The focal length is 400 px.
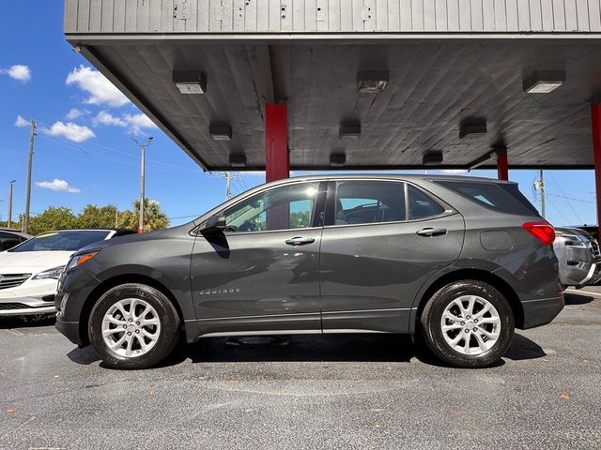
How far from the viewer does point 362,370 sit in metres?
3.64

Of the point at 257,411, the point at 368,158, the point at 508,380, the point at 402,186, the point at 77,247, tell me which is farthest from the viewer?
the point at 368,158

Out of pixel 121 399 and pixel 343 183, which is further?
pixel 343 183

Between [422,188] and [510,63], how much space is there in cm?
521

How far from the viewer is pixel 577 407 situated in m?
2.85

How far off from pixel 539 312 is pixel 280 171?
6.01m

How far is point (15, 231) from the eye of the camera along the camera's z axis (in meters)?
8.66

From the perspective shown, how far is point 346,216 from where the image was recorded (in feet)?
12.6

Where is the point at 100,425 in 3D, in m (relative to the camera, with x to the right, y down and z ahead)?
(-1.31, 1.31, 2.64)

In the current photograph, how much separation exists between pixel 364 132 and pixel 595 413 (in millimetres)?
10180

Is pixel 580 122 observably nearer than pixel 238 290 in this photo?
No

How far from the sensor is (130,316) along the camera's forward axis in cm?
372

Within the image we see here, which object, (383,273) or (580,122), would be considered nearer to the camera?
(383,273)

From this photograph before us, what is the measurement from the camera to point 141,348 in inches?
147

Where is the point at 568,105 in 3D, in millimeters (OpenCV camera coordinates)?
(6682, -2984, 10078)

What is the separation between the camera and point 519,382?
130 inches

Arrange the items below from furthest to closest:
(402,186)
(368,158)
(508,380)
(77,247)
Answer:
(368,158), (77,247), (402,186), (508,380)

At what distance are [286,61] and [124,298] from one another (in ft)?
17.6

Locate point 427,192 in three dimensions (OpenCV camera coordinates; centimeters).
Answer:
(124, -31, 393)

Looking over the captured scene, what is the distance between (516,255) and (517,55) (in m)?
5.18

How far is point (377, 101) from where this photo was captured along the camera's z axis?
9.59 m

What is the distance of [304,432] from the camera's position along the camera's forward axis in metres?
2.51

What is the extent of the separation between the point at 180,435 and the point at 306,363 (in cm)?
159
